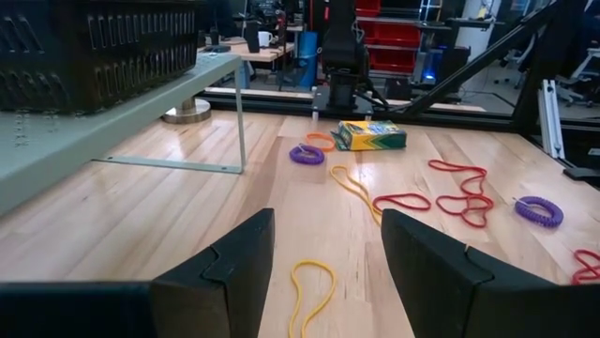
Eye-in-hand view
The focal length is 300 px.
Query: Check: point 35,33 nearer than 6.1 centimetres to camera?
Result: no
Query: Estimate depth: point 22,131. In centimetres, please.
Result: approx. 13.8 centimetres
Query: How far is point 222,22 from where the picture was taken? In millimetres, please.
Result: approx. 2296 millimetres
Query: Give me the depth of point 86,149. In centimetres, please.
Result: approx. 13.8 centimetres
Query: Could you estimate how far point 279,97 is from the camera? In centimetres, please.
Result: approx. 69.0 centimetres
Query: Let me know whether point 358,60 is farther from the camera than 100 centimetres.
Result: no
